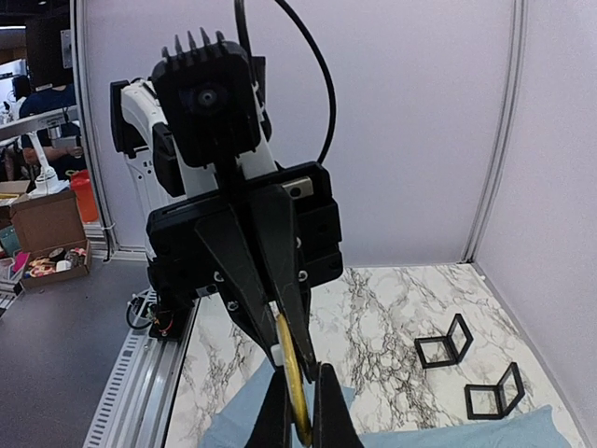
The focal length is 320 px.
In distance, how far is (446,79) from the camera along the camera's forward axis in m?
0.640

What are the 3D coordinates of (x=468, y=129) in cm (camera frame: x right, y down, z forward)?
(44.5, -23.2, 69.6)

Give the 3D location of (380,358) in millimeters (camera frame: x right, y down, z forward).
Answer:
(163, 249, 536)

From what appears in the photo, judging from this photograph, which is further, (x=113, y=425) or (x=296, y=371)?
(x=113, y=425)

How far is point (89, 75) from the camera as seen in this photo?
60.1 centimetres

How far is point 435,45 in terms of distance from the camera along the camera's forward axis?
60.1 centimetres

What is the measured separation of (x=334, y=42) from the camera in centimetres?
60.3

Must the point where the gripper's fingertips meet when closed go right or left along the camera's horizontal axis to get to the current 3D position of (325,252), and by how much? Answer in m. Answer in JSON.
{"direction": "right", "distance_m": 0.019}

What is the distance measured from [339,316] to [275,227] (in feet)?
1.779

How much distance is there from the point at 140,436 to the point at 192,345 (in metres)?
0.203

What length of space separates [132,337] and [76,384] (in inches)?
5.93

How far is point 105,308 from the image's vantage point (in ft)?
2.019

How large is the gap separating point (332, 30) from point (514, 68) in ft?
1.533

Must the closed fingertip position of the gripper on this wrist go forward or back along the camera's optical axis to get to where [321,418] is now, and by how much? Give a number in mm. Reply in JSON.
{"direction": "back", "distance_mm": 28}

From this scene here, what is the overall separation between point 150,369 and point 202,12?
2.328 feet

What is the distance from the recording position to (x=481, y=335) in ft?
1.872

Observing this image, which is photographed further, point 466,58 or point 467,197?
point 467,197

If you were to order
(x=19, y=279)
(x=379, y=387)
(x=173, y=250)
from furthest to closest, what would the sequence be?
(x=19, y=279)
(x=379, y=387)
(x=173, y=250)

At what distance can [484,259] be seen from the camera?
0.790 m

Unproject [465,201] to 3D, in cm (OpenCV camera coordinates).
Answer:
(47.6, -5.8, 79.0)

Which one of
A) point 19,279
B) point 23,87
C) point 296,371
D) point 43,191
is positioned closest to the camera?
point 296,371

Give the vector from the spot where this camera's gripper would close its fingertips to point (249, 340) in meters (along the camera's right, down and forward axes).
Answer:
(-0.078, 0.169, 0.480)

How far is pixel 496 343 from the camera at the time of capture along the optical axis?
0.547m

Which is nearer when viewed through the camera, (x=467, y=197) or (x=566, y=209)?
(x=566, y=209)

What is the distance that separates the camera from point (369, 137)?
0.705 m

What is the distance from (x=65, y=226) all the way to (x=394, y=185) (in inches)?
34.66

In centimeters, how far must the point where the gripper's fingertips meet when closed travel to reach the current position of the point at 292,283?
4.1
